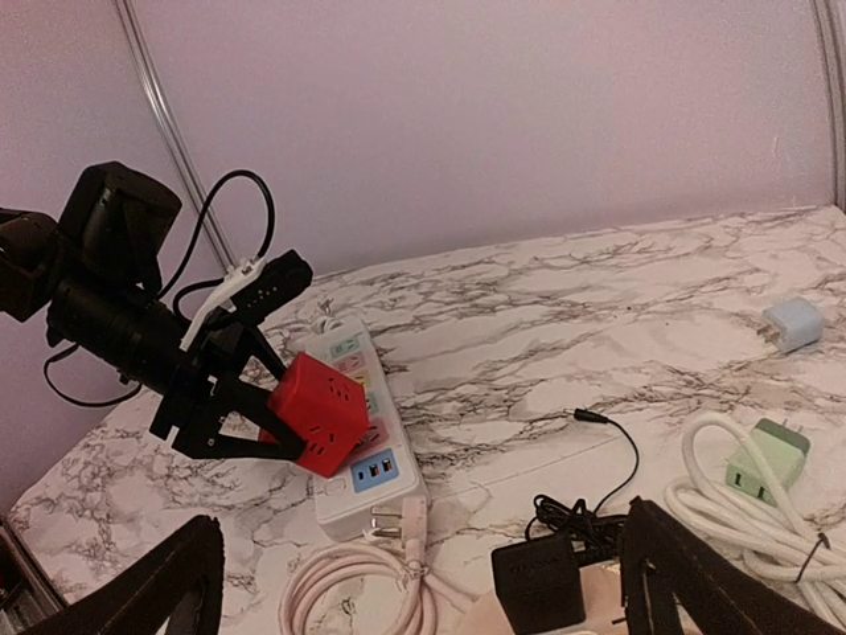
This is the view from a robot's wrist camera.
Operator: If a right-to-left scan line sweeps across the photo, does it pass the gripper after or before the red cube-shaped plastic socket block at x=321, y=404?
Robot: Before
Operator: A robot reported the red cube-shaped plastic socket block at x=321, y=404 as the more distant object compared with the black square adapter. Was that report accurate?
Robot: Yes
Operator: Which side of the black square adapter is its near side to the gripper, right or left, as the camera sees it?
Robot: Left
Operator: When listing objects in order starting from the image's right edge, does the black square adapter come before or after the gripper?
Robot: Before
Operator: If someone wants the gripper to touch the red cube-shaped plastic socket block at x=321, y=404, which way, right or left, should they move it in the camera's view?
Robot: Left
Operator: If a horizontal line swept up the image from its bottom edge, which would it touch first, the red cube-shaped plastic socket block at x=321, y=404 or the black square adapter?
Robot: The black square adapter
